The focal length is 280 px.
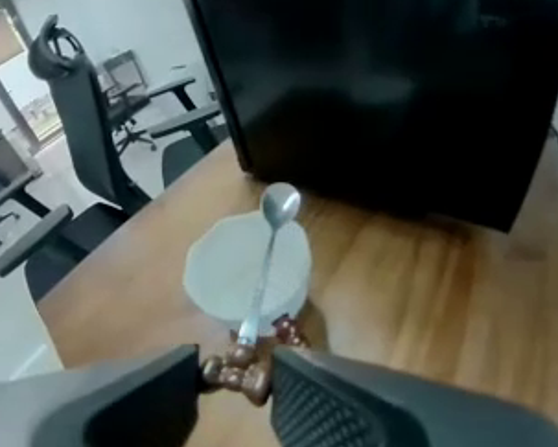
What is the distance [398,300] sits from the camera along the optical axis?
0.263 m

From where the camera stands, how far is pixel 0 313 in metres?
1.502

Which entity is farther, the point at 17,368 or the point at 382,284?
the point at 17,368

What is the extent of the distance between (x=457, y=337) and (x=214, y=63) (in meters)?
0.398

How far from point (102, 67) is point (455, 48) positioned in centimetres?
456.3

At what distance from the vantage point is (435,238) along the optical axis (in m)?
0.301

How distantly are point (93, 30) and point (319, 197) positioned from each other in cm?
477.1

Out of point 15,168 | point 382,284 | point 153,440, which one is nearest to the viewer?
point 153,440

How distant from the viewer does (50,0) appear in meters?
2.679

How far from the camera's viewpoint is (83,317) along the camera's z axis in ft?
1.012

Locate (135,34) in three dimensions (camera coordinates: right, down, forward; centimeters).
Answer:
(-169.7, -236.6, 269.7)

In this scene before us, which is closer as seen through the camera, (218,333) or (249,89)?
(218,333)

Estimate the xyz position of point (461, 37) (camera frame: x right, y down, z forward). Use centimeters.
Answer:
(14.1, -13.5, 16.8)

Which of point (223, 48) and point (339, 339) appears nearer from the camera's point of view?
point (339, 339)

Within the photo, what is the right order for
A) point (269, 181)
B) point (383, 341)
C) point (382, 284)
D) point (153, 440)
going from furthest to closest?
point (269, 181) → point (382, 284) → point (383, 341) → point (153, 440)

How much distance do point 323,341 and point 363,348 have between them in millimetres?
37

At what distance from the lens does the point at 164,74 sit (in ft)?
9.505

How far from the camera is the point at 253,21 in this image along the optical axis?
0.244m

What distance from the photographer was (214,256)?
0.785ft

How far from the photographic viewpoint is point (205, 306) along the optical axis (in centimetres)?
19.8

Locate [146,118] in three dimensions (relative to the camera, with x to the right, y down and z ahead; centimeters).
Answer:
(-163.7, -133.4, 307.7)

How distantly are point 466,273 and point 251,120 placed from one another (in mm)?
310

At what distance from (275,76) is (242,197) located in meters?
0.189
